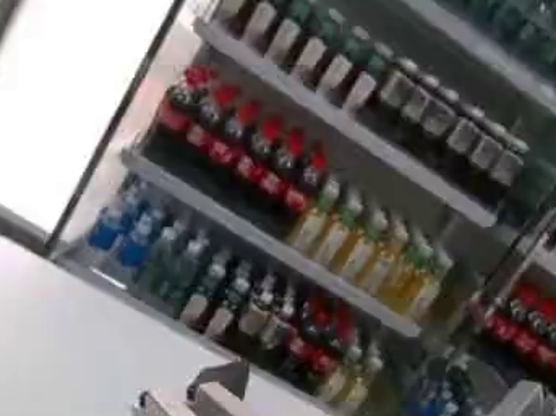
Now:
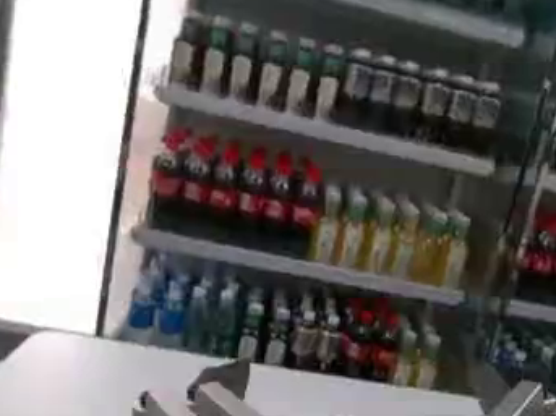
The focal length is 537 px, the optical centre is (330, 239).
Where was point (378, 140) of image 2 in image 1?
[395, 154]
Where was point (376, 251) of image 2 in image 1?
[354, 259]
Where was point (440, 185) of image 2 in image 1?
[435, 219]
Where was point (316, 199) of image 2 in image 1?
[314, 188]
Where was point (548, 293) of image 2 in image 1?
[500, 359]
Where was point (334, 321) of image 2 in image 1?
[289, 311]
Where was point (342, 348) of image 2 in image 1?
[287, 340]
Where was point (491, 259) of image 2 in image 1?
[460, 308]
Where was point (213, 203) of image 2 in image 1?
[212, 153]
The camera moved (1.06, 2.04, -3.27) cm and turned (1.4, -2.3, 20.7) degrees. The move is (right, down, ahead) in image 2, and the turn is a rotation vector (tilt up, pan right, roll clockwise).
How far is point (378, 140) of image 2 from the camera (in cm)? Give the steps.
Match in image 1: (395, 154)
Lens distortion: small
Without the rotation = (395, 154) rotated by (-1.4, 2.3, -20.7) degrees = (384, 145)
Parallax in x = 384 - 378 = 6 px, too small to triangulate
Estimated depth ~ 136.0 cm
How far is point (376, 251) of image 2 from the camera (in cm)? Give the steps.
Match in image 1: (354, 259)
Lens distortion: small
Without the rotation = (354, 259) rotated by (-1.4, 2.3, -20.7) degrees = (383, 258)
Parallax in x = 383 - 376 = 7 px, too small to triangulate
Estimated depth ~ 142.2 cm
